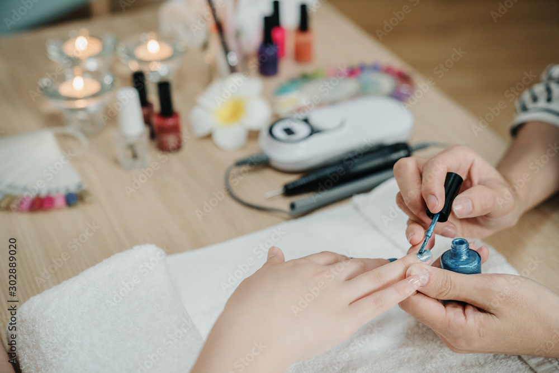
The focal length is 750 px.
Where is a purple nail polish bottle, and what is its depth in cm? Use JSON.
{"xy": [268, 51], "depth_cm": 77.6}
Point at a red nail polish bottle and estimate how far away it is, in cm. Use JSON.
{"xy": [167, 121], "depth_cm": 67.1}
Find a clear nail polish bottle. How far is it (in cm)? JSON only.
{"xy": [131, 131], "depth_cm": 65.6}
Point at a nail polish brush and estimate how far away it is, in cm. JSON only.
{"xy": [444, 212], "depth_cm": 54.2}
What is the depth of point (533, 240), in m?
0.607
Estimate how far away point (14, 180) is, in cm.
63.7
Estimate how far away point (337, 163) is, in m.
0.650
